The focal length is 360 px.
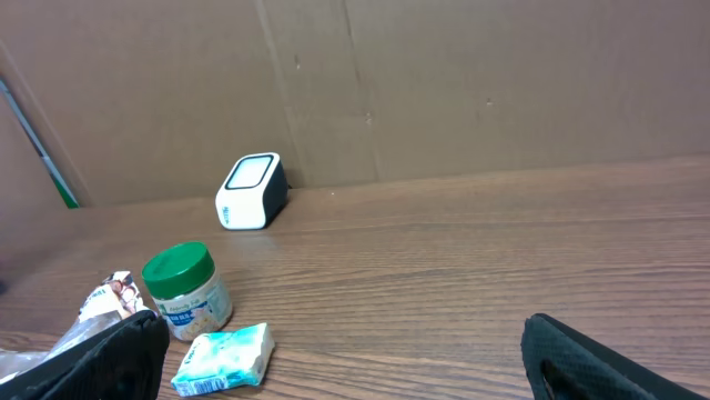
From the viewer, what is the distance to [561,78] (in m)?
0.51

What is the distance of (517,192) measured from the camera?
0.52 m

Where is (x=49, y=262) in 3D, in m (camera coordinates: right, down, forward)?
(-0.538, 0.114, 0.634)

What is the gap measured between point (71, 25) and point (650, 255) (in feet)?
3.24

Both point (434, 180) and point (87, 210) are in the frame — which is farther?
point (87, 210)

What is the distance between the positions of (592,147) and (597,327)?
0.34m

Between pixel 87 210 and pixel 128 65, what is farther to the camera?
pixel 87 210

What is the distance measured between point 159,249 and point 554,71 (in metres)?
0.67

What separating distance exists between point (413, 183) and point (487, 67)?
8.37 inches

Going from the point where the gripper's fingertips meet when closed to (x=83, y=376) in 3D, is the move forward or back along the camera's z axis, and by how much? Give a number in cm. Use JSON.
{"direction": "back", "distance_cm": 2.9}

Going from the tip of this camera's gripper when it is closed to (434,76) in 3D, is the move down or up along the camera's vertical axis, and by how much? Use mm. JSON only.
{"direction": "up", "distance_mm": 222}

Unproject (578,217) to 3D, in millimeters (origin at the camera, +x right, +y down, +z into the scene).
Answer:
(274, 23, 432)

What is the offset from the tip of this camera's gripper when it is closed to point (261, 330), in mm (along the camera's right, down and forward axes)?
(-82, 85, 231)

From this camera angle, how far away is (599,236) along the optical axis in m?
0.39

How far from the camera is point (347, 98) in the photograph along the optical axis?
23.79 inches

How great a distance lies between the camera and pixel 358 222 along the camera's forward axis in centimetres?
53.3

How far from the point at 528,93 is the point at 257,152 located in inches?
18.96

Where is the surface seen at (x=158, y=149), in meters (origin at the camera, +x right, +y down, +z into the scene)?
(-0.418, -0.106, 0.773)

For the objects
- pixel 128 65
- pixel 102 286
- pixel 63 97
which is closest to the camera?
pixel 102 286

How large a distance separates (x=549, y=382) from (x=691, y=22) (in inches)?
22.95

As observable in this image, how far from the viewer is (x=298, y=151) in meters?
0.68

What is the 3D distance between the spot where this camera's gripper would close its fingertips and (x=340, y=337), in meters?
0.26

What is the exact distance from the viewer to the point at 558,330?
81mm

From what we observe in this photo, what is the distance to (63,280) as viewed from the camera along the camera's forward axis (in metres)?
0.56

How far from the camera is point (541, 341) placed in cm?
8.6

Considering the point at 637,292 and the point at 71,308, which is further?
the point at 71,308

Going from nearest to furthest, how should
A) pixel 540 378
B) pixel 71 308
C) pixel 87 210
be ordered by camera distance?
pixel 540 378
pixel 71 308
pixel 87 210
